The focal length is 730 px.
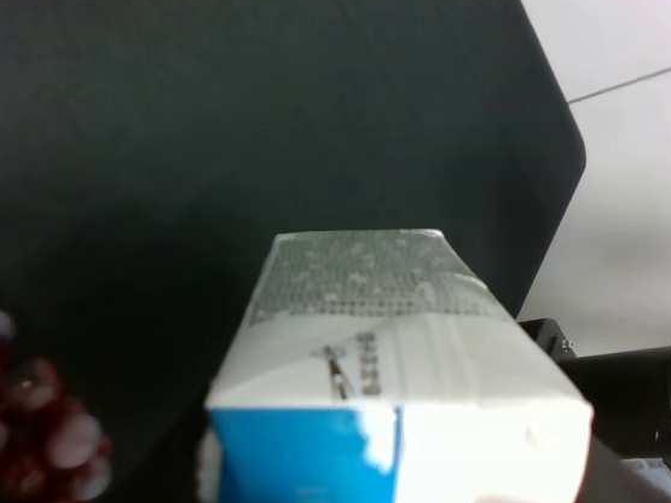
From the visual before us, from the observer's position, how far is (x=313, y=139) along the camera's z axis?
0.405 m

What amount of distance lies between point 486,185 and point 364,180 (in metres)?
0.136

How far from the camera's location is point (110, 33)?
324 millimetres

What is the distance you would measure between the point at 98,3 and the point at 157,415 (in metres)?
0.182

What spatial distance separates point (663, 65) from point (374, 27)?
269 millimetres

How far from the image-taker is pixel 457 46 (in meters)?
0.523

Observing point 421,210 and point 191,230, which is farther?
point 421,210

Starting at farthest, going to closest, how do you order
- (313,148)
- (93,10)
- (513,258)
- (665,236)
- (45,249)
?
(665,236) > (513,258) > (313,148) > (93,10) > (45,249)

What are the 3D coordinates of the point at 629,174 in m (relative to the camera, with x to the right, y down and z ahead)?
(0.261, -0.069, 0.661)

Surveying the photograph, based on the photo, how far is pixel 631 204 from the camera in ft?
2.192

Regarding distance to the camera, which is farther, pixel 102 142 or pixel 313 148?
pixel 313 148

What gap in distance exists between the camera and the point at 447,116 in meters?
0.504

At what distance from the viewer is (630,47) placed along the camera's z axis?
0.589m

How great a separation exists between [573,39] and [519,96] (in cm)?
7.3

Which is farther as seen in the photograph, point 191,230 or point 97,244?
point 191,230

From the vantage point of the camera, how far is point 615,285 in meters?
0.757

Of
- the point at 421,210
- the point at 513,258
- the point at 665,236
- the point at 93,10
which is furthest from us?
the point at 665,236

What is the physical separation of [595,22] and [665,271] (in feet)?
0.865

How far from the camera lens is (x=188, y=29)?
353 mm

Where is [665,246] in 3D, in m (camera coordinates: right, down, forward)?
(0.306, -0.005, 0.692)

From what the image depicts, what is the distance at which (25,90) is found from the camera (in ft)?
0.971

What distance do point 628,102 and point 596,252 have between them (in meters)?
0.172

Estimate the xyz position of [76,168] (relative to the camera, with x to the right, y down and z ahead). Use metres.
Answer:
(-0.107, -0.034, 0.305)
